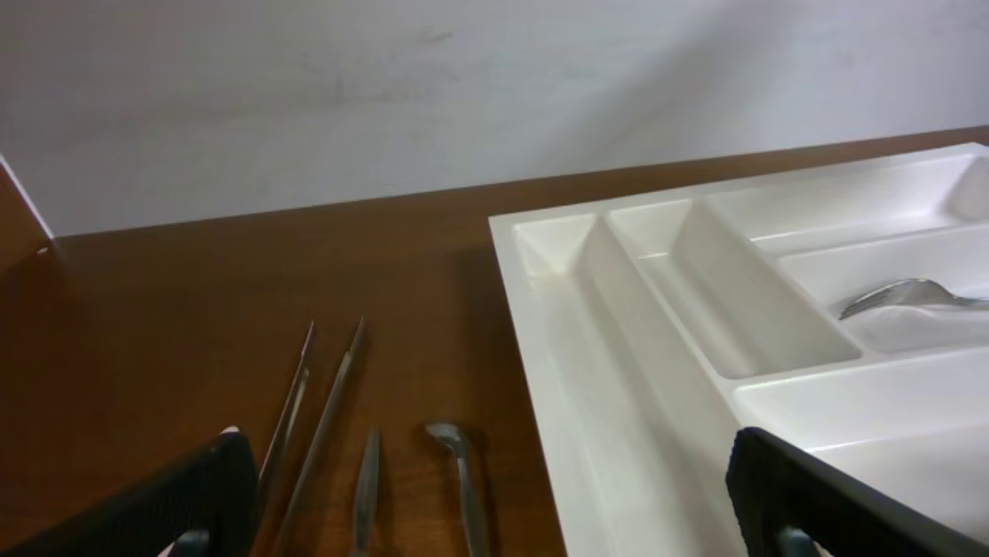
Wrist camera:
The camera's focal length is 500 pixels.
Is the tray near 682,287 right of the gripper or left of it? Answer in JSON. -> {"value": "right"}
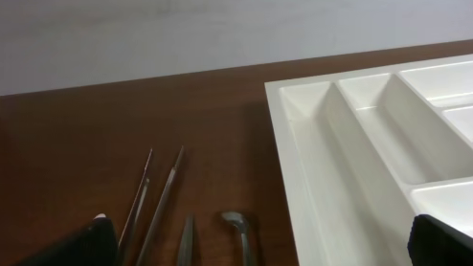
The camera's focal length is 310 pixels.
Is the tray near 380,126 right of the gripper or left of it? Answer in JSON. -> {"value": "right"}
